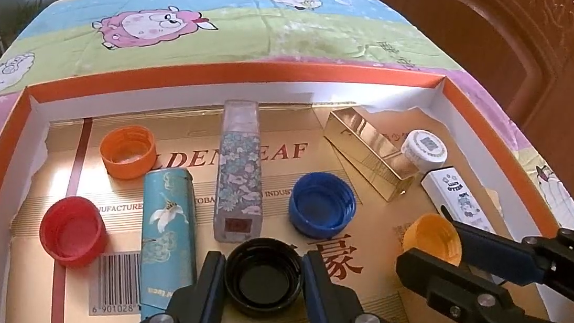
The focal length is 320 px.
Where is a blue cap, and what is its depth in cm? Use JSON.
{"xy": [322, 202], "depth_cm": 14.9}
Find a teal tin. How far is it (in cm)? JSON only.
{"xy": [168, 231], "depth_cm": 12.2}
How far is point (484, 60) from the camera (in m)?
0.519
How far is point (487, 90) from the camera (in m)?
0.529
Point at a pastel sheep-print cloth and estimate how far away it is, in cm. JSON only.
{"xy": [191, 22], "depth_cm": 29.8}
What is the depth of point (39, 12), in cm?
124.5
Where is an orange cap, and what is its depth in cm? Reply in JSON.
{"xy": [127, 150], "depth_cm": 16.1}
